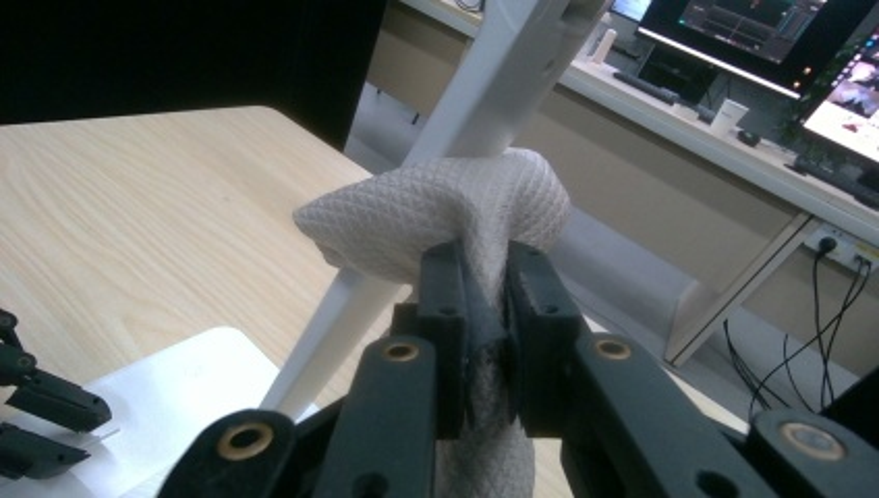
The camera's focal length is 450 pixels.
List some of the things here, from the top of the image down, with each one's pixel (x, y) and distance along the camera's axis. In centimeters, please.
1. computer monitor: [780, 46]; 152.4 cm
2. black keyboard: [662, 94]; 162.3 cm
3. white cup: [728, 113]; 138.5 cm
4. black keyboard: [848, 183]; 143.7 cm
5. white desk: [726, 212]; 141.5 cm

